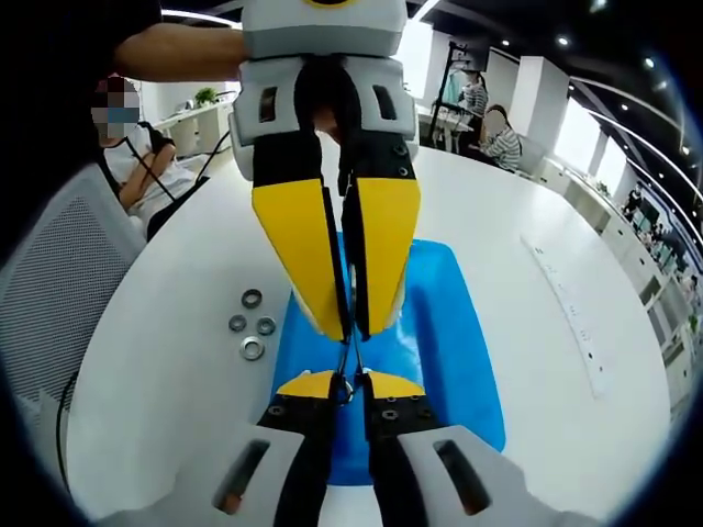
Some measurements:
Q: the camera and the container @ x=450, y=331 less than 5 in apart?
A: No
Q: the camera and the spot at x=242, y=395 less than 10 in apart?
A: Yes
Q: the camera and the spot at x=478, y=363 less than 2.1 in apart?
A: No
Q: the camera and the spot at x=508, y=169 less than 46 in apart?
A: No
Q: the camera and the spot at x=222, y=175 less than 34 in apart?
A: Yes
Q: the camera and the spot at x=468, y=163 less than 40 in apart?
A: Yes
